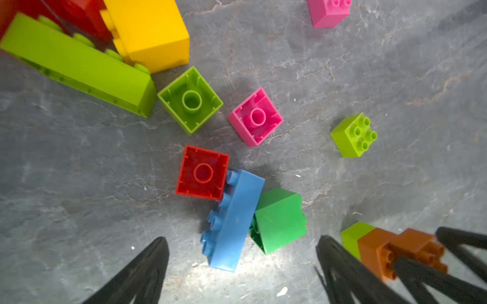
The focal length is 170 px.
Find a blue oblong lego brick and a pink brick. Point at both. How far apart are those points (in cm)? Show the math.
Blue oblong lego brick: at (230, 221), depth ≈ 11.9 cm
Pink brick: at (328, 12), depth ≈ 16.6 cm
Offset across the image ≈ 19.7 cm
Depth offset = 16.6 - 11.9 = 4.7 cm
Total distance = √(offset across the image² + depth offset²) = √(19.7² + 4.7²) = 20.3 cm
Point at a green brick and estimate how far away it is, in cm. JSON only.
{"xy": [190, 99], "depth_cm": 12.6}
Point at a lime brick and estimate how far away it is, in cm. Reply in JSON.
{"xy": [359, 229], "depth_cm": 18.4}
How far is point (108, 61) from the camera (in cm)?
9.5
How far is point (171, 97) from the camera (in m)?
0.122
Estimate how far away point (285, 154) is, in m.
0.168
